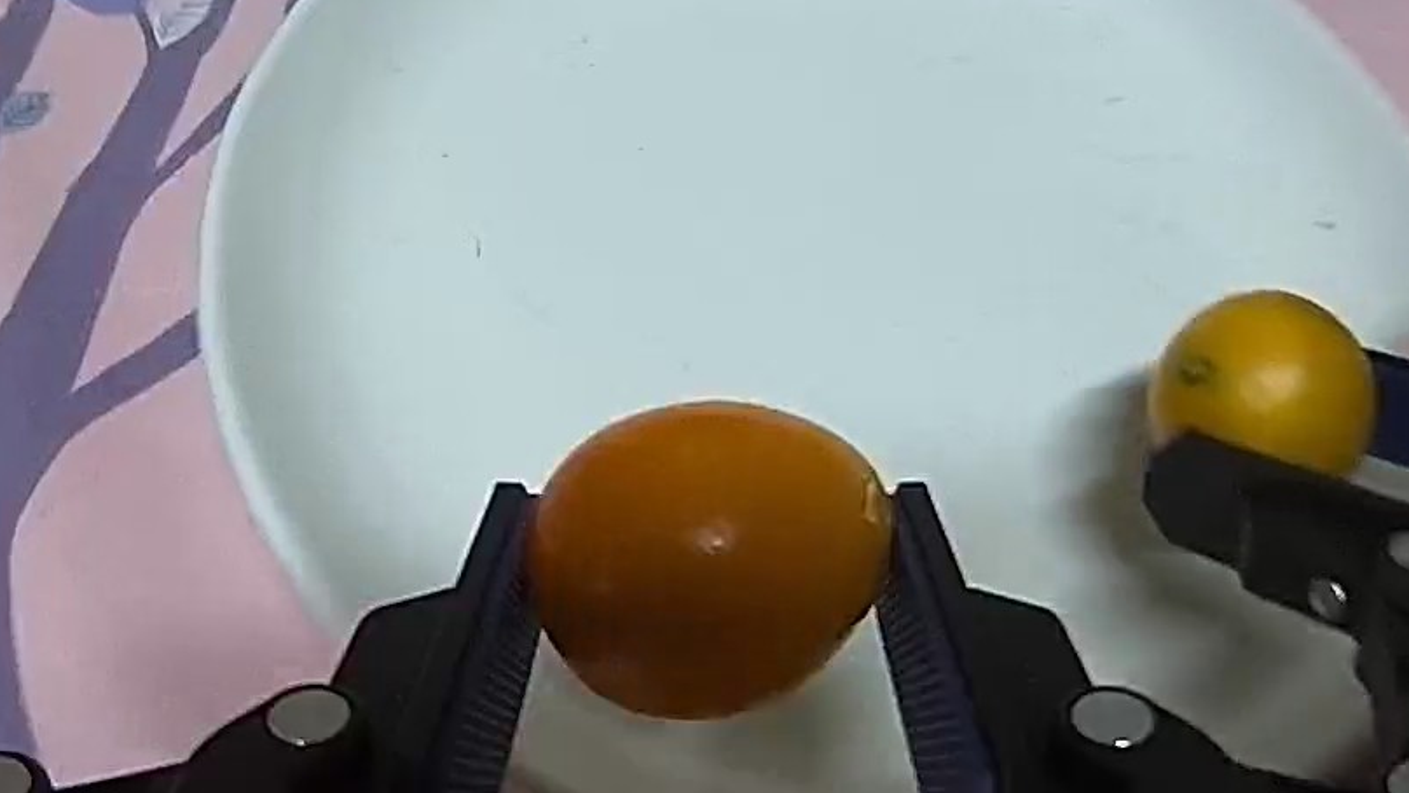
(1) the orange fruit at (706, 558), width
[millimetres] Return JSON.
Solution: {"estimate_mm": 39}
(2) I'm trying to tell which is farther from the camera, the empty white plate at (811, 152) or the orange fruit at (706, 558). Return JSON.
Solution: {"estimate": "empty white plate"}
